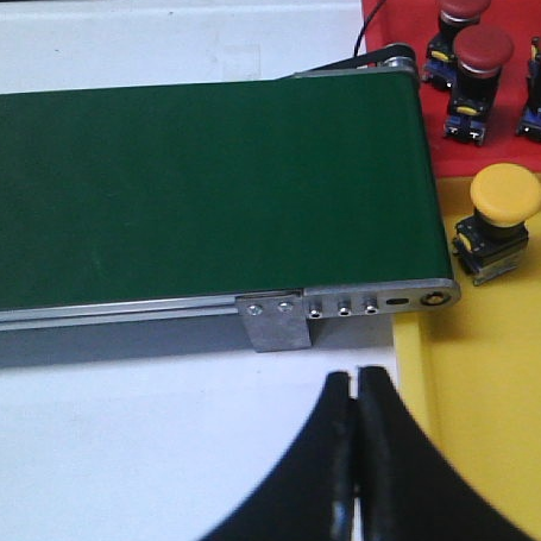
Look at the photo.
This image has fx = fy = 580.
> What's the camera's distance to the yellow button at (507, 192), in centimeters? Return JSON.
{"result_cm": 31.0}
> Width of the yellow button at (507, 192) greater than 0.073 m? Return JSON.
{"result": false}
